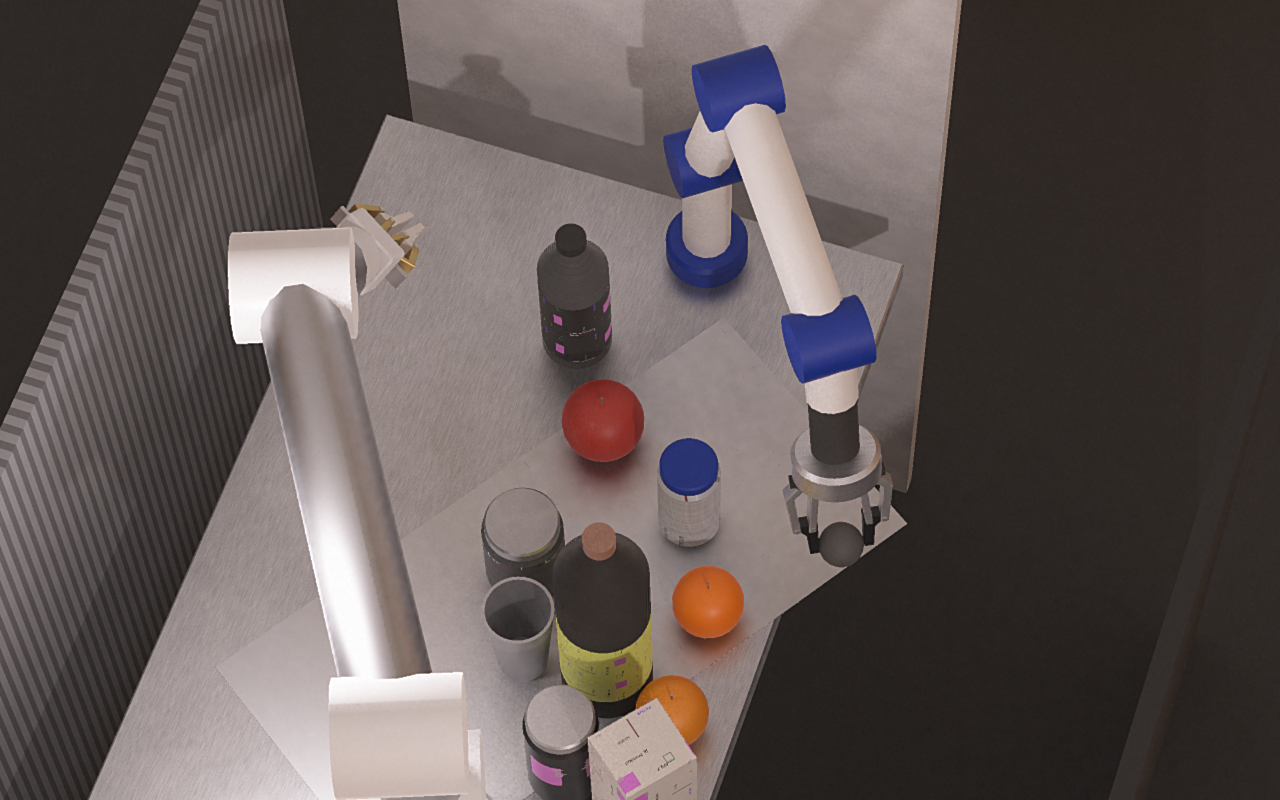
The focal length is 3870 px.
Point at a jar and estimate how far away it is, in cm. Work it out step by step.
Position in the image: (522, 536)
Edge pixels: (517, 576), (529, 488)
Size in the image = sqrt((529 - 517)**2 + (576 - 488)**2) = 89 px
Real size ~ 8.4 cm
Distance = focal length * real size / size in the image = 3870 * 8.4 / 89 = 365.3 cm
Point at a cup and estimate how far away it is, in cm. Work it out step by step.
Position in the image: (519, 626)
Edge pixels: (486, 629), (551, 629)
Size in the image = 551 - 486 = 65 px
Real size ~ 6.3 cm
Distance = focal length * real size / size in the image = 3870 * 6.3 / 65 = 375.1 cm
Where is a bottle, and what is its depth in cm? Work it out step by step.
Position in the image: (574, 299)
Edge pixels: (539, 298), (609, 293)
Size in the image = sqrt((609 - 539)**2 + (298 - 293)**2) = 70 px
Real size ~ 6.8 cm
Distance = focal length * real size / size in the image = 3870 * 6.8 / 70 = 375.9 cm
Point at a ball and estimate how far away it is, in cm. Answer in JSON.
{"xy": [841, 544], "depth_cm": 361.2}
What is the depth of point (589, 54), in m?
3.908
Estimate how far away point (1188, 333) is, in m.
4.627
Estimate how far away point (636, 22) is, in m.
3.824
